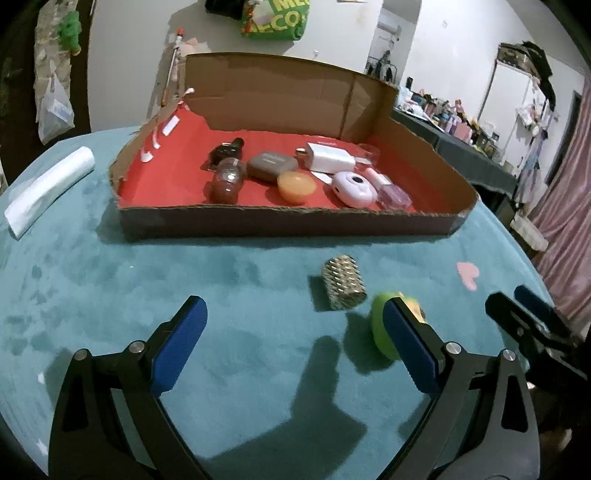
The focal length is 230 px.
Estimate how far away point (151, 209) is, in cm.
13.0
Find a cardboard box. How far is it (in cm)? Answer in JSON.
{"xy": [257, 94], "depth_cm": 31.5}
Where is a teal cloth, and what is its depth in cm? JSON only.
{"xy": [286, 387], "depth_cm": 10.6}
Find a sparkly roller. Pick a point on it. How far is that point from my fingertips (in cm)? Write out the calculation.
Where the fingertips would meet: at (293, 295), depth ≈ 13.1 cm
Sparkly roller: at (341, 277), depth ≈ 14.4 cm
Ahead = object depth - fingertip depth = 14.4 - 13.1 = 1.3 cm
Right of the fingertips ≈ 3.2 cm
Down from the fingertips ≈ -0.8 cm
Distance = √(ahead² + right² + down²) = √(1.3² + 3.2² + (-0.8)²) = 3.5 cm
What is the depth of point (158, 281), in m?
0.135
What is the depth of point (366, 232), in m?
0.206
